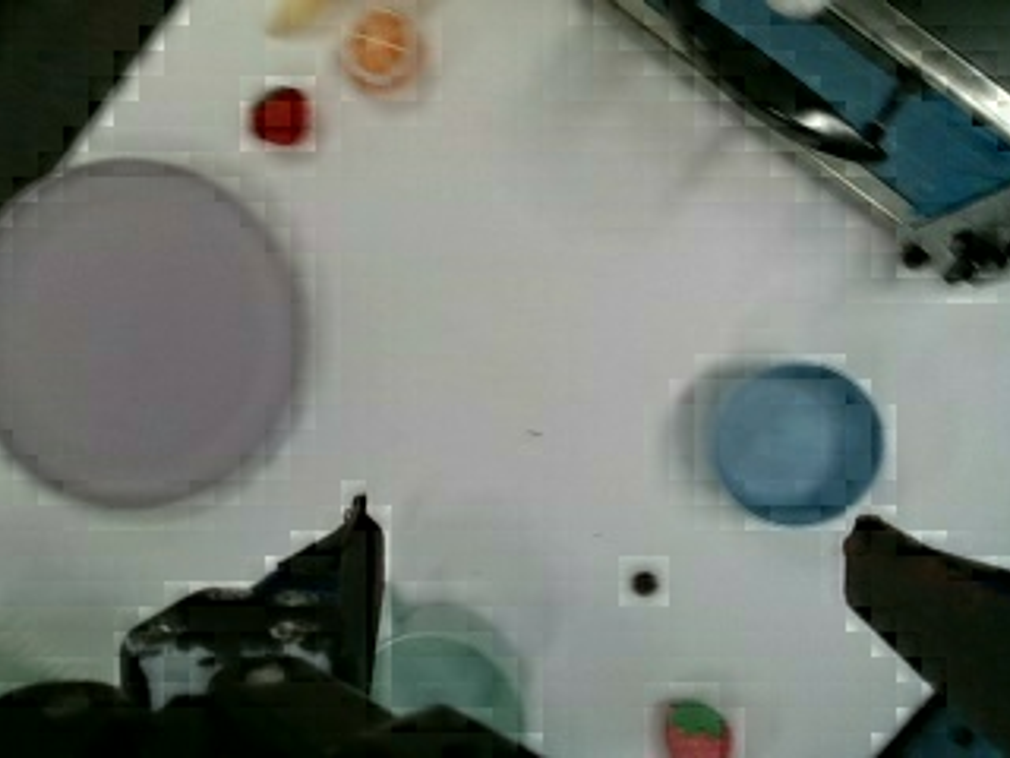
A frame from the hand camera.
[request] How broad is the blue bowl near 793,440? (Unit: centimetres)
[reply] The blue bowl near 793,440: about 10.1 centimetres.
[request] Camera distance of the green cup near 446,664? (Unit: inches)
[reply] Looks like 23.3 inches.
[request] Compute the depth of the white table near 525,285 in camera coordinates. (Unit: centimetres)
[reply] Approximately 60.6 centimetres.
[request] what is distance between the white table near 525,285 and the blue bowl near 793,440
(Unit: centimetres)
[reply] About 19.0 centimetres, straight-line.
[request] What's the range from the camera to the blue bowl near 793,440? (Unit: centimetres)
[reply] I'd say 59.9 centimetres.
